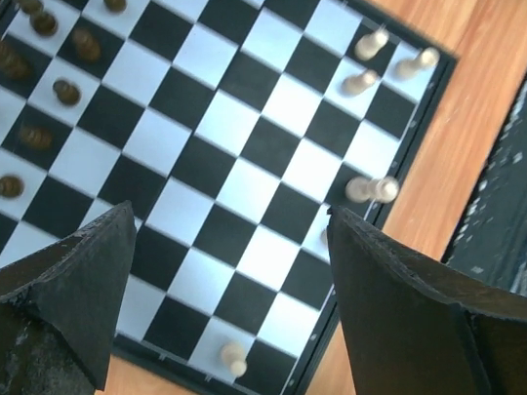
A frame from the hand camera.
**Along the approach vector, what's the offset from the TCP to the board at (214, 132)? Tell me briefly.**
127 millimeters in the pointing direction.

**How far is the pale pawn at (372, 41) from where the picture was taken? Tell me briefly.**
Close to 308 millimeters.

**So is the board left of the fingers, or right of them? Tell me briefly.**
Left, that's it.

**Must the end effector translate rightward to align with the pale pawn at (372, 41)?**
yes

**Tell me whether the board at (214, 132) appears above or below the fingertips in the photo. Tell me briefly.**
In the photo, the board at (214, 132) is above the fingertips.

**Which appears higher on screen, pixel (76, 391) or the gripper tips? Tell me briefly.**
The gripper tips are higher in the frame.

